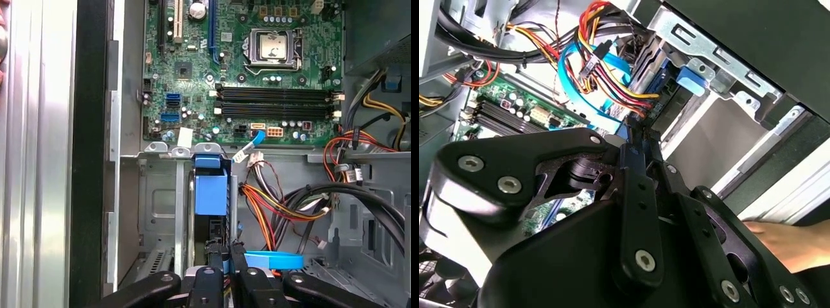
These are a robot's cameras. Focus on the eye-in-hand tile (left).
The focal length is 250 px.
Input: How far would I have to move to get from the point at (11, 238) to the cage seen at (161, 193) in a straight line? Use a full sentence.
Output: Measured point to point, the point at (11, 238) and the cage seen at (161, 193) are 8.0 in apart.
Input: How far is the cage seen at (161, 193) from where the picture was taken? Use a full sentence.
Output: The camera is separated from the cage seen at (161, 193) by 12.8 in.
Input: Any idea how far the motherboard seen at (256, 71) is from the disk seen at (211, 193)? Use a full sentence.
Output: The distance from the motherboard seen at (256, 71) to the disk seen at (211, 193) is 8.1 in.
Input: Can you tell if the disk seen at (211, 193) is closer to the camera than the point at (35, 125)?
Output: yes
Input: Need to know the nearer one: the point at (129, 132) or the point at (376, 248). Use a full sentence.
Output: Between the point at (129, 132) and the point at (376, 248), the lens is nearest to the point at (129, 132).
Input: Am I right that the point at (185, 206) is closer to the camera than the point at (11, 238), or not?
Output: yes
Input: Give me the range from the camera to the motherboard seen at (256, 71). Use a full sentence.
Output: Along the camera's viewing axis, the motherboard seen at (256, 71) is 12.5 in out.
